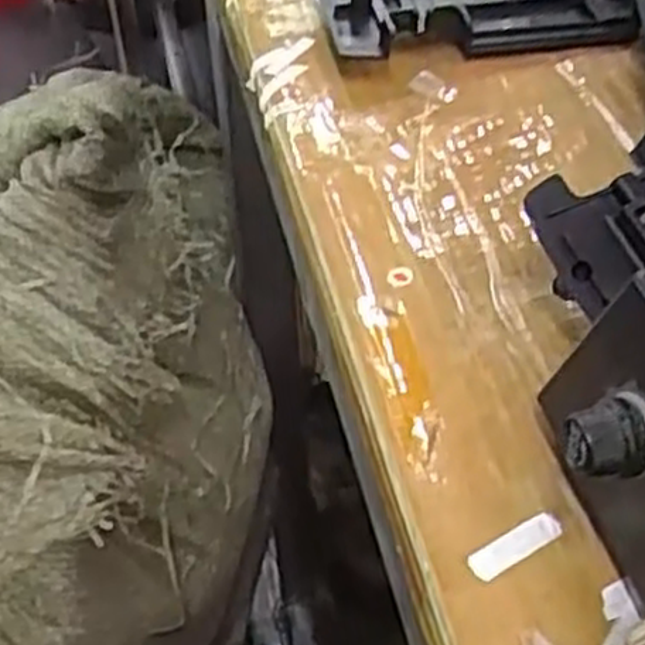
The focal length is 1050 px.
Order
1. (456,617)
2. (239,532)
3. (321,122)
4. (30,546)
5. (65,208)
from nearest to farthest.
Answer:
(456,617), (321,122), (30,546), (65,208), (239,532)

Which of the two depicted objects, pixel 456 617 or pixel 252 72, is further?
pixel 252 72

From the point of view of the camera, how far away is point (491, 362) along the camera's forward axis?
241 mm

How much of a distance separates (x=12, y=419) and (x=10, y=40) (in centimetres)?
107.9

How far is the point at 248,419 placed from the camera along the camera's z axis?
55.8 centimetres

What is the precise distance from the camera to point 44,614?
1.545 ft

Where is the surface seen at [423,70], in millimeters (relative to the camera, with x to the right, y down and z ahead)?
(29, -74, 306)

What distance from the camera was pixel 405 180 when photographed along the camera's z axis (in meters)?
0.281

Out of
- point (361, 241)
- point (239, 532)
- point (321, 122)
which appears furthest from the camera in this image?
point (239, 532)

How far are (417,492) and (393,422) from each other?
0.019 meters

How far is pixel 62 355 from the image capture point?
44.7 cm

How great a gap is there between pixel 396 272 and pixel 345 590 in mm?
605

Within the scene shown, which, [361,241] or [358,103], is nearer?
[361,241]

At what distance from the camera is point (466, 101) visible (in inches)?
11.92

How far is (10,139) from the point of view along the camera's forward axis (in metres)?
0.493

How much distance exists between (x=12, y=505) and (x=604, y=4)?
296 millimetres

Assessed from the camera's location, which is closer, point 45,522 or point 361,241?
point 361,241

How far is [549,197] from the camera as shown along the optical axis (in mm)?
241

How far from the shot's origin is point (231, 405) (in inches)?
21.65

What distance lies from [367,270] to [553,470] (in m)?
0.070

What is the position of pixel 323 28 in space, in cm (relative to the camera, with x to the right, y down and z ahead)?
(0.0, -8.9, 31.7)

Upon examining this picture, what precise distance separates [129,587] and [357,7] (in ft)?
0.991

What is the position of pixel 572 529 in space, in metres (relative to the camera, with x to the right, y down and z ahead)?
(0.051, 0.042, 0.212)
